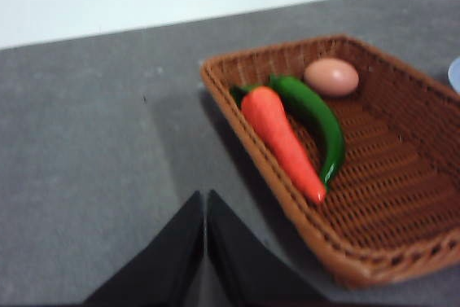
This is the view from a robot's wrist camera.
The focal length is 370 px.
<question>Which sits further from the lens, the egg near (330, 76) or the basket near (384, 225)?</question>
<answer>It's the egg.</answer>
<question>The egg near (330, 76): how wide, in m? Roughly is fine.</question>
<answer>The egg near (330, 76): about 0.06 meters.</answer>
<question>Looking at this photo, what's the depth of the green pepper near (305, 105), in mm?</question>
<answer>About 372 millimeters from the camera.</answer>
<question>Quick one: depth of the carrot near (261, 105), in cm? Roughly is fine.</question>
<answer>It's about 36 centimeters away.</answer>
